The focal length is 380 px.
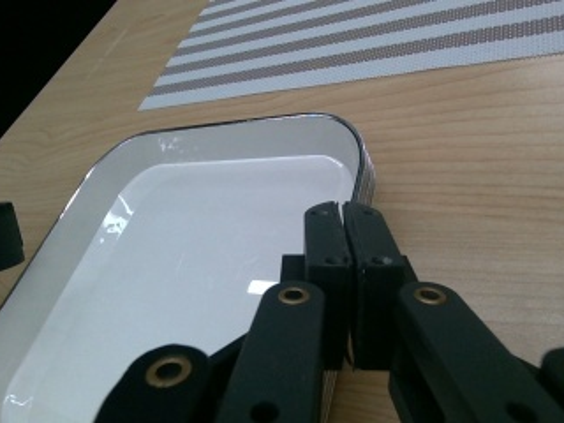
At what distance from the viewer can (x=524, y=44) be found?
0.17 m

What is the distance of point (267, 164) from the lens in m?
0.19

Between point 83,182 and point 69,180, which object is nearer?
point 83,182

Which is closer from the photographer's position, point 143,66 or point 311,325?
point 311,325

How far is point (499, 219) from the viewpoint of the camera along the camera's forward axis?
0.13 meters

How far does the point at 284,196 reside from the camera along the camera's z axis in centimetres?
17.7

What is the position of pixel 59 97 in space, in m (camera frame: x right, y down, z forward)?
(-0.213, -0.109, 0.380)

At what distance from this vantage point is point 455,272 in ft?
0.42

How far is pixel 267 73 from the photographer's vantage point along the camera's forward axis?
0.808 ft

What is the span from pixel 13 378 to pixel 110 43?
1.115 ft

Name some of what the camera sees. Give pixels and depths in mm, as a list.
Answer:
- tray [198,230]: 189 mm

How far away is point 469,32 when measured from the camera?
18.7cm

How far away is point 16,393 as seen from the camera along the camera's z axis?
180 millimetres

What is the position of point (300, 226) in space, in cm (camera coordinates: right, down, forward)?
(0.8, 0.6, 16.4)

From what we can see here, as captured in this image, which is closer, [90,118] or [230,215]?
[230,215]

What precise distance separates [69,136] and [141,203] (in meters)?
0.15

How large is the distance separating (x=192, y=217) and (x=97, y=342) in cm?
7.0

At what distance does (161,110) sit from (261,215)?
14.8 centimetres
